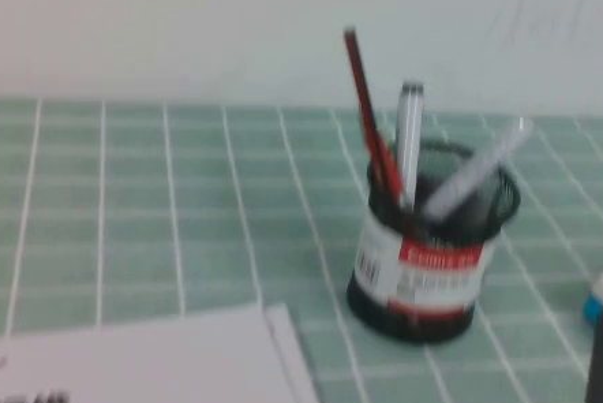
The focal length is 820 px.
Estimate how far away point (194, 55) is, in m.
0.66
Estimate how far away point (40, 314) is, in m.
0.47
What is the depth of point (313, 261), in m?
0.55
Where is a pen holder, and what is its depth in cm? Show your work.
Location: (415, 284)
Opposite edges: (366, 217), (486, 265)
Size in pixels = sqrt((486 - 366)^2 + (265 - 217)^2) = 129 px
Real size ≈ 7.5 cm
Distance = focal length * real size / size in pixels = 820 * 7.5 / 129 = 47.7 cm
